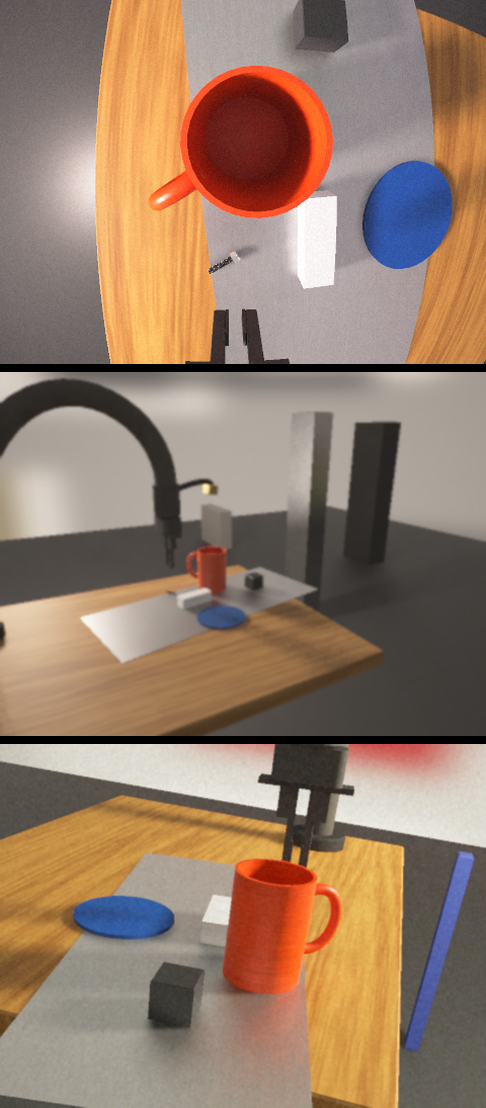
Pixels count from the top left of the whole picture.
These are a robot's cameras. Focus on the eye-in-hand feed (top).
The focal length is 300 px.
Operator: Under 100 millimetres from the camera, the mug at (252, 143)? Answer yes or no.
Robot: no
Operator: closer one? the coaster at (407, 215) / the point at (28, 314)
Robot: the coaster at (407, 215)
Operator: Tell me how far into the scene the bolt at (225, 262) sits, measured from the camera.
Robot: 231 millimetres
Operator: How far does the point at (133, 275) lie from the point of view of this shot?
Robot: 237 millimetres
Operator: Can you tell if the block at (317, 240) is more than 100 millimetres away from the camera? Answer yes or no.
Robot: yes
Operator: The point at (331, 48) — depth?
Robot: 200 millimetres
